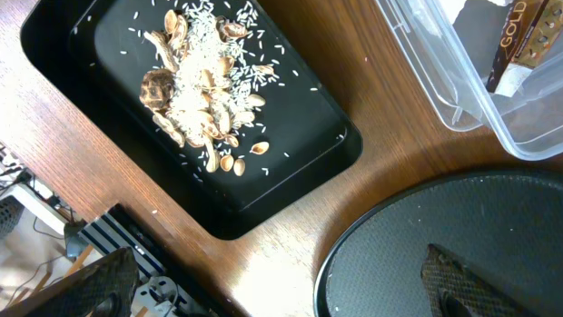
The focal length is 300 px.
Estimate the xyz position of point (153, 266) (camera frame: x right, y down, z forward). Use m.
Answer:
(-0.163, 0.137, 0.373)

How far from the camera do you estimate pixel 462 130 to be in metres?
0.28

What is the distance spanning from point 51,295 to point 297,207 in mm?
283

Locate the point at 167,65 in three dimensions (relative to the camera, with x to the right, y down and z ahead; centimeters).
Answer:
(-10.9, -8.9, 28.1)

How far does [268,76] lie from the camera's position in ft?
0.91

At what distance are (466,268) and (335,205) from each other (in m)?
0.26

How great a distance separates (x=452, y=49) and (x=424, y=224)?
0.22 metres

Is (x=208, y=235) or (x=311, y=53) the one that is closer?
(x=311, y=53)

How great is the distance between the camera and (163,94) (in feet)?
0.95

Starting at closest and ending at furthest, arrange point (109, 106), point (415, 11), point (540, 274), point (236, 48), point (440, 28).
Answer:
1. point (440, 28)
2. point (415, 11)
3. point (236, 48)
4. point (109, 106)
5. point (540, 274)

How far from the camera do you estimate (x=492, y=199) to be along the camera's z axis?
0.31m

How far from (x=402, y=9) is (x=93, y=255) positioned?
0.46m

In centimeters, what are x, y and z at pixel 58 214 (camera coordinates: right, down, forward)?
(-93.3, 23.6, 122.4)

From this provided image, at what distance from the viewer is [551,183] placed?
0.962 feet

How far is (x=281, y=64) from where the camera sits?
0.893ft

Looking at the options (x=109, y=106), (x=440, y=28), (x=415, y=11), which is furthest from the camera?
(x=109, y=106)

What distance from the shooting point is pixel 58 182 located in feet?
1.17

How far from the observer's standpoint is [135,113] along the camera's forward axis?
1.010 feet

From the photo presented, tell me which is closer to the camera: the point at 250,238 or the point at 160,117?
the point at 160,117

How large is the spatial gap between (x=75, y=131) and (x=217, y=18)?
8.16 inches

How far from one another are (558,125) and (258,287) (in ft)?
1.16

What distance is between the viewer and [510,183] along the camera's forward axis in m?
0.30
